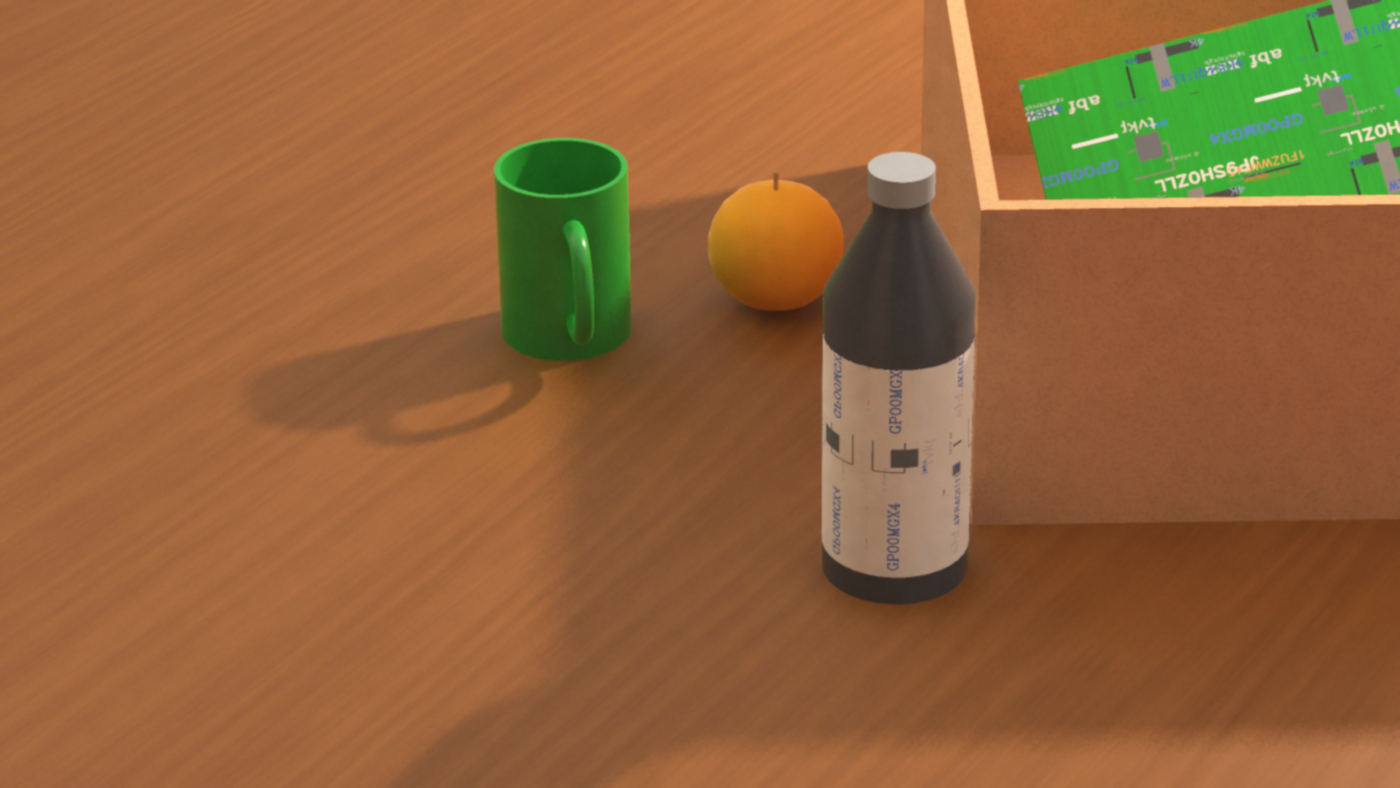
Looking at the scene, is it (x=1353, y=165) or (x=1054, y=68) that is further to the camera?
(x=1054, y=68)

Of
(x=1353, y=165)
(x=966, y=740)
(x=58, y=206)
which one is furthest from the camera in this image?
(x=58, y=206)

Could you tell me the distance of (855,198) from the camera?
6.632 ft

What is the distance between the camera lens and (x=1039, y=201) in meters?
1.644

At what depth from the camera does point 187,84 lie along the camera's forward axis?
216.3 centimetres

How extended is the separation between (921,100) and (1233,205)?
20.20 inches

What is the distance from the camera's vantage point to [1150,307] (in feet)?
5.457

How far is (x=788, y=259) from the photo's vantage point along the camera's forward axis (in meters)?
1.868

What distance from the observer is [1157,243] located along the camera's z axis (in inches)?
64.82

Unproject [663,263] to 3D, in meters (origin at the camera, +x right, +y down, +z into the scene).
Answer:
(-0.020, -0.071, 1.957)

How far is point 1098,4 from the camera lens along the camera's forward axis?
2.012 m

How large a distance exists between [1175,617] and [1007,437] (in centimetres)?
12.0

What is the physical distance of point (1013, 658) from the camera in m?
1.624

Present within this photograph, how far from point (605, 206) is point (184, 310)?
0.249m

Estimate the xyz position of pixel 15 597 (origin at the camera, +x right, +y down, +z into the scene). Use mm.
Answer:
(-320, 95, 1678)

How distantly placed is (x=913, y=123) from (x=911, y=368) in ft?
1.723

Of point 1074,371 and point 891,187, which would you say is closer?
point 891,187
